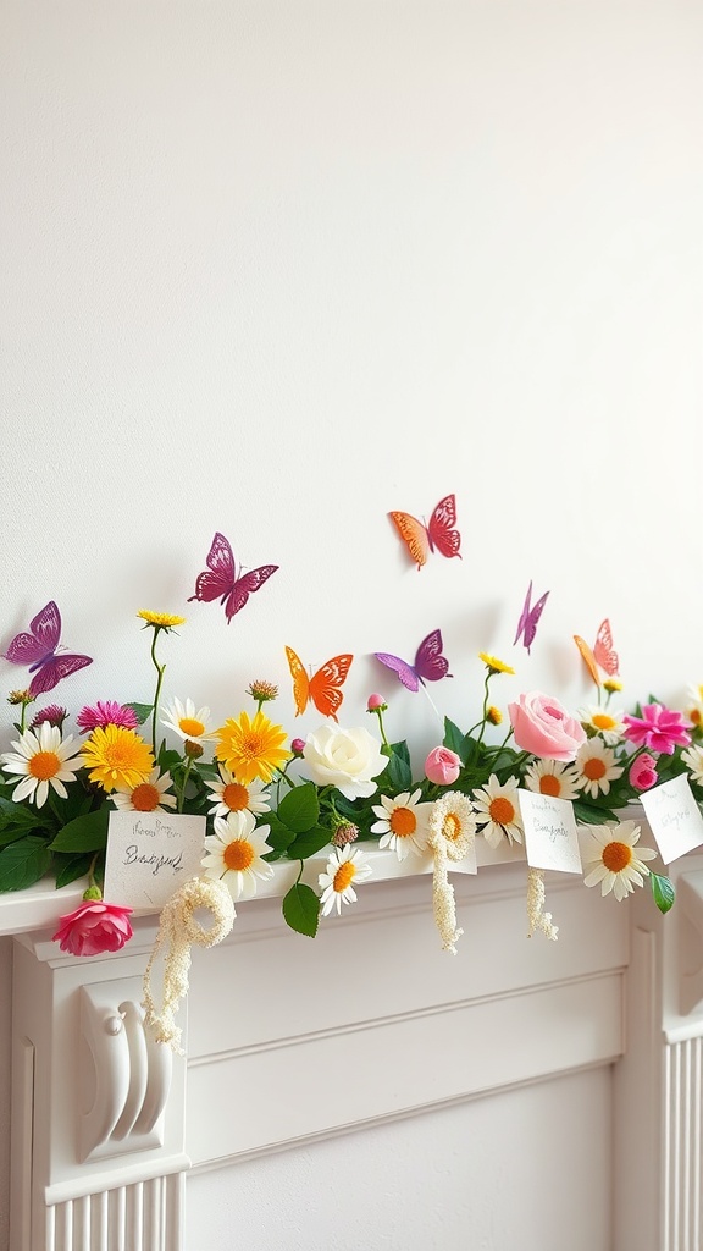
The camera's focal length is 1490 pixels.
Q1. I want to know how far the small note card @ (150, 855) is from the camera.
A: 0.6 meters B: 1.2 meters C: 2.5 meters
A1. B

Q2. Which is the closer of the two, the purple cutout butterfly @ (228, 578) or the pink rose @ (94, 929)?
A: the purple cutout butterfly B: the pink rose
A2. B

Q3. Find the distance between the cream tassel @ (181, 947) and the white rose @ (344, 760).
A: 0.2 meters B: 0.1 meters
A3. A

